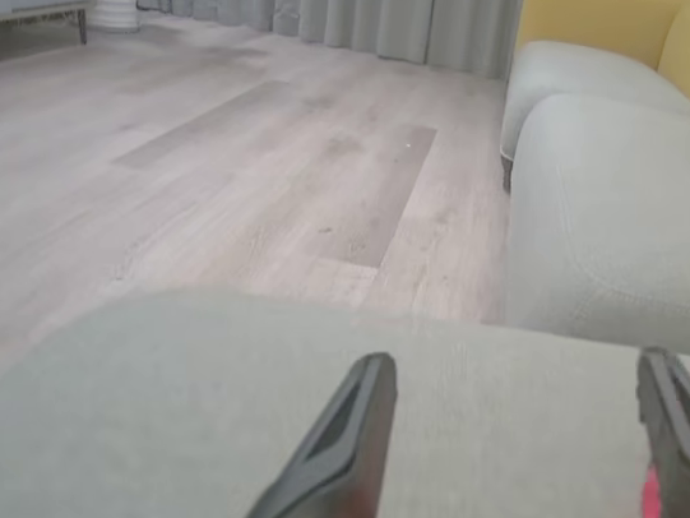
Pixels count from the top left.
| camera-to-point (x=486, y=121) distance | 2.7 m. |
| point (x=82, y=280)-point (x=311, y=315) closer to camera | Point (x=311, y=315). |
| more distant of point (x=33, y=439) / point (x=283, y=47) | Point (x=283, y=47). |
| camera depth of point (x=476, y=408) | 0.4 m. |
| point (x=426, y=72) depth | 3.5 m. |
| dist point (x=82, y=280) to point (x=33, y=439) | 0.9 m. |
